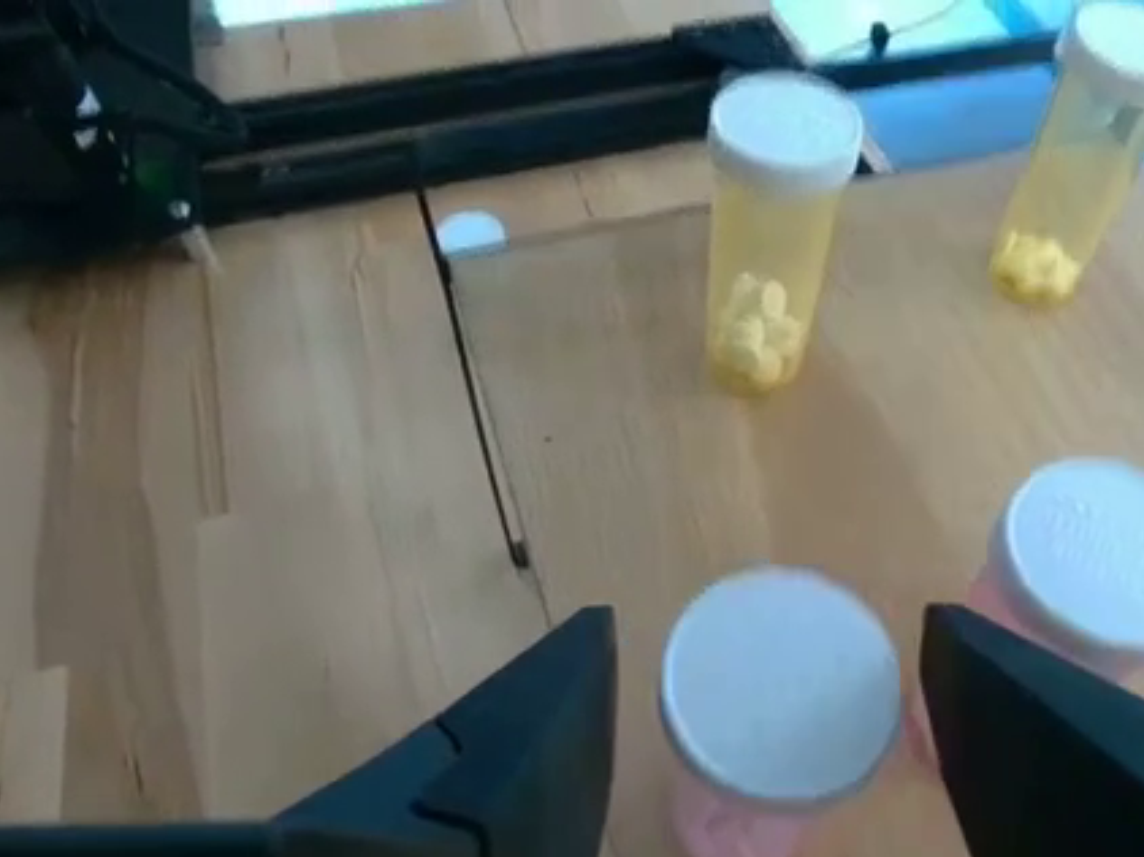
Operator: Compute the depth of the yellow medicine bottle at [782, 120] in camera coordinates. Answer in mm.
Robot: 152 millimetres
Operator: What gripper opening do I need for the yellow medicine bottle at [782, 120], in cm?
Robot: 2.3 centimetres
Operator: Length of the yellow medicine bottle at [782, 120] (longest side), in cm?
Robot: 6.4 centimetres
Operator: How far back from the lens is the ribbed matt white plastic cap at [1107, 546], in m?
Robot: 0.105 metres
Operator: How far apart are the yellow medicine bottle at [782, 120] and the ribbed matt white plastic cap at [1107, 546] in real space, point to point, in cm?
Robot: 9.2 centimetres
